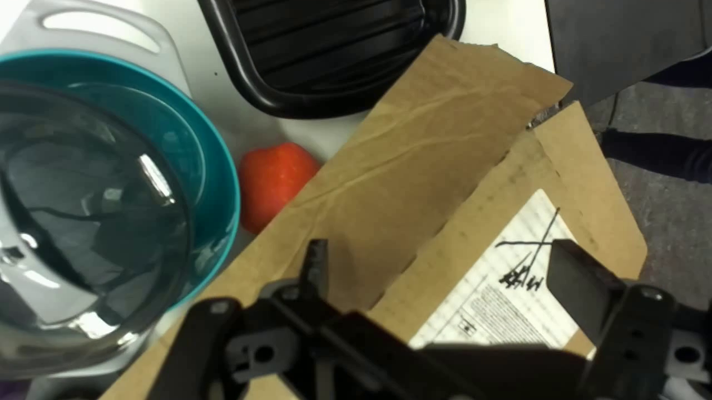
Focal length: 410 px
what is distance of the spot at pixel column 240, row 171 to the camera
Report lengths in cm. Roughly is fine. 23 cm
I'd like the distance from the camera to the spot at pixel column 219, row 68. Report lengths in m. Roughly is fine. 0.24 m
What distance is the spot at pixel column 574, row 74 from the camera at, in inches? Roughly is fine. 16 in
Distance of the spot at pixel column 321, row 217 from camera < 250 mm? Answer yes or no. yes
